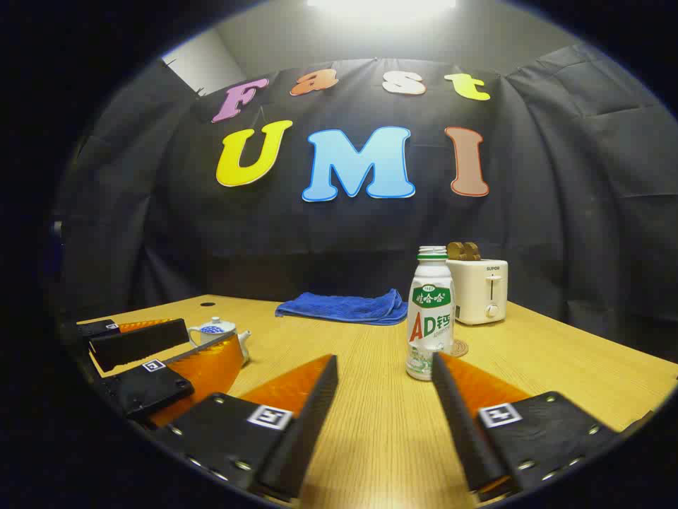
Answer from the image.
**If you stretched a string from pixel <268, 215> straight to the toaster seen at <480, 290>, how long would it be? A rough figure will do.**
About 65 cm.

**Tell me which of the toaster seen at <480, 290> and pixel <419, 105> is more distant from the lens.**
Pixel <419, 105>.

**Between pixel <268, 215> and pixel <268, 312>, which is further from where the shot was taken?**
Pixel <268, 215>.

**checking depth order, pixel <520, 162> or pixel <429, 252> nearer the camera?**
Pixel <429, 252>.

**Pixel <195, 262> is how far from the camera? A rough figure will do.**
About 75 cm.

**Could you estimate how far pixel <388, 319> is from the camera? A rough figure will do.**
About 50 cm.

